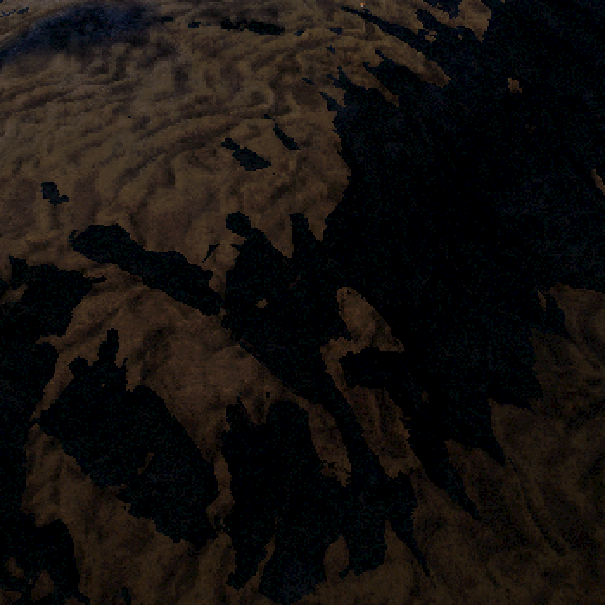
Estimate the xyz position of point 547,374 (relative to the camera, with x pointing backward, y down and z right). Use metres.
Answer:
(-3.33, 0.45, 1.55)

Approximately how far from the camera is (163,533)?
2.31 meters

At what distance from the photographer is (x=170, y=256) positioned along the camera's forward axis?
2959mm

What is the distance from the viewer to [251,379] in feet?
8.51

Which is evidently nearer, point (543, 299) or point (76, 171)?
point (76, 171)

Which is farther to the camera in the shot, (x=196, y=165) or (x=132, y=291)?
(x=196, y=165)

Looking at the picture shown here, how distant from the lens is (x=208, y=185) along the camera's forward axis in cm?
322

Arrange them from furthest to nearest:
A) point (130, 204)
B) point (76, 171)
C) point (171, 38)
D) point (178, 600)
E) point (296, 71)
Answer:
point (171, 38) > point (296, 71) > point (76, 171) > point (130, 204) > point (178, 600)

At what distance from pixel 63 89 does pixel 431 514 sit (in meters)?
3.82

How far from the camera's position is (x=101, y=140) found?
3636mm

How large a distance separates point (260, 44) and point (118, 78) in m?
1.08

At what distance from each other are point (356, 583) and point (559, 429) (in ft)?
4.94

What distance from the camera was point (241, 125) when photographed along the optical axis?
11.5ft

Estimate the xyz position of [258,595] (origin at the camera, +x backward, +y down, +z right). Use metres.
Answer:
(-2.18, 1.11, -0.15)

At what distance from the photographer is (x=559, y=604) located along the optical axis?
226 centimetres

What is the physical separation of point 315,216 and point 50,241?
140 cm

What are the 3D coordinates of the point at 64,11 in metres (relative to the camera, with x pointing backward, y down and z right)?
(-5.39, -2.70, -2.16)

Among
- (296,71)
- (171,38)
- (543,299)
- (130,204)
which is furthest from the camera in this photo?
(171,38)

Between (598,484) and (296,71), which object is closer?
(598,484)

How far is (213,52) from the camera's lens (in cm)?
435

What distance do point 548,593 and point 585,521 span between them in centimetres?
46

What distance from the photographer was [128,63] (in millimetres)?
4429

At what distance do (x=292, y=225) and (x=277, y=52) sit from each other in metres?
1.95
